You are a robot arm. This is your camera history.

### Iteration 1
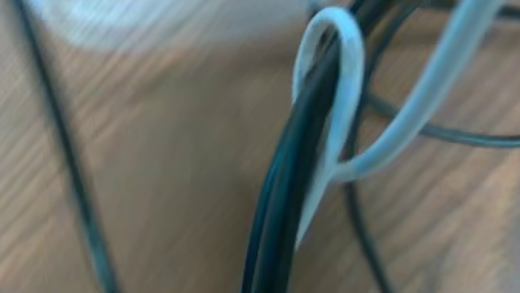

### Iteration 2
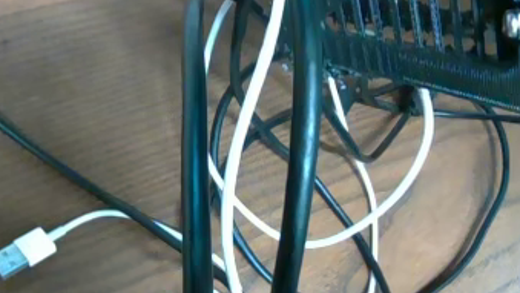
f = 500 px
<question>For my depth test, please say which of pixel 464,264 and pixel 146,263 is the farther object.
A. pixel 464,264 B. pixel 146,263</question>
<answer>A</answer>
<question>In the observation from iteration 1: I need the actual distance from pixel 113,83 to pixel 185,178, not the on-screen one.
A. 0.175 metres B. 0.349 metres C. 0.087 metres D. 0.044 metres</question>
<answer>C</answer>
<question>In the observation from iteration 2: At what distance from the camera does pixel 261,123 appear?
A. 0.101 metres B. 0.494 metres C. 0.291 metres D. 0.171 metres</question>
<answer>C</answer>
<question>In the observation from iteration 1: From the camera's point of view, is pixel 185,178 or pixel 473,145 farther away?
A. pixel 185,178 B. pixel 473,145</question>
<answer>A</answer>
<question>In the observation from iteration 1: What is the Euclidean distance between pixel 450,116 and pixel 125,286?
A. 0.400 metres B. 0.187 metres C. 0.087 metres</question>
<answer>B</answer>
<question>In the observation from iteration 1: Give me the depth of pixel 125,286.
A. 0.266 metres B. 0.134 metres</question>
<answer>A</answer>
